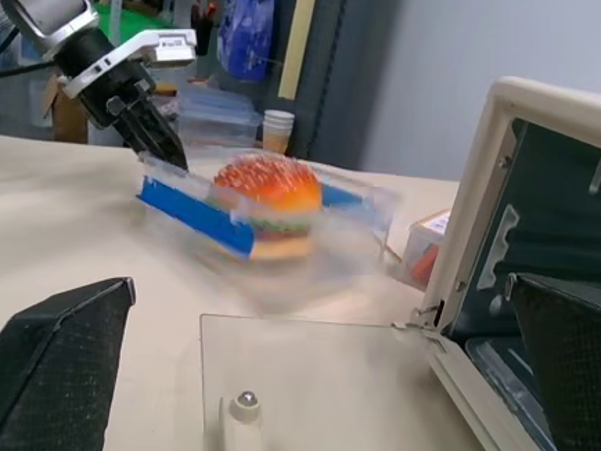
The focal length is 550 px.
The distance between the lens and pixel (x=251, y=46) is 122.7 centimeters.
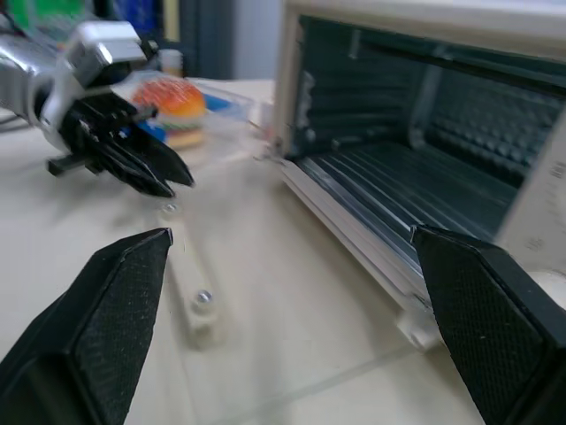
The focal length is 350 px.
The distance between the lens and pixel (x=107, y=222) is 31.3 centimeters.
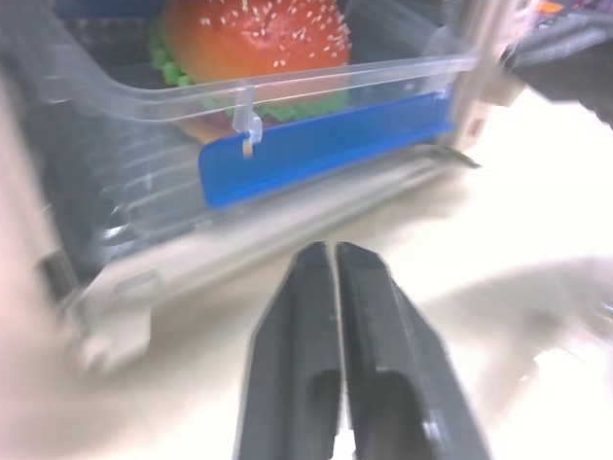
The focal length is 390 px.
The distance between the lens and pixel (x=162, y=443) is 13.0 centimeters.
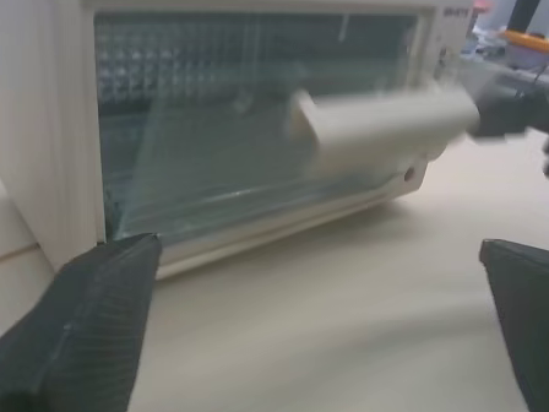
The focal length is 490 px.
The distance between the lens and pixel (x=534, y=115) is 28.2 centimeters.
